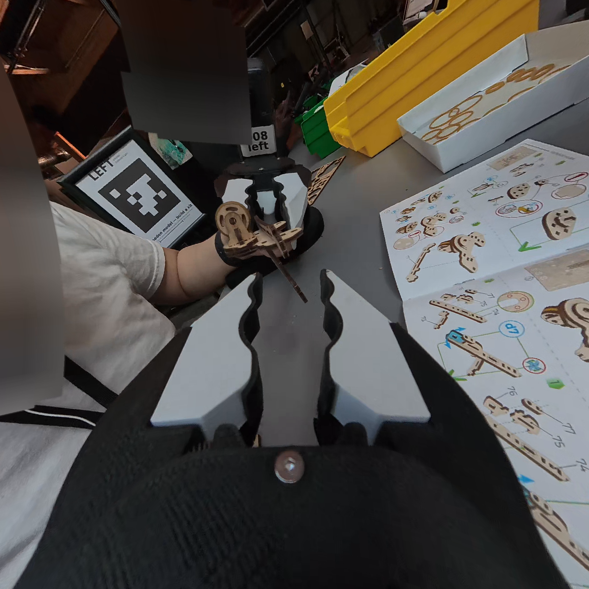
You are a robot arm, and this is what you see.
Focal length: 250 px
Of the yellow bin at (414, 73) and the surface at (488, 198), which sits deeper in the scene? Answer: The yellow bin at (414, 73)
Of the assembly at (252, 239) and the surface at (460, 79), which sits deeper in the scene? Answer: The surface at (460, 79)
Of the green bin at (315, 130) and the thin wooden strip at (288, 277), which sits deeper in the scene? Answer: The green bin
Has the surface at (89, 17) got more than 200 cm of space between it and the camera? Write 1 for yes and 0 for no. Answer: 1
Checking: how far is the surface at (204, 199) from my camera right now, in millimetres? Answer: 843 mm
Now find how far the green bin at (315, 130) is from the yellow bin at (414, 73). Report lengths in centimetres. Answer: 31.0 cm
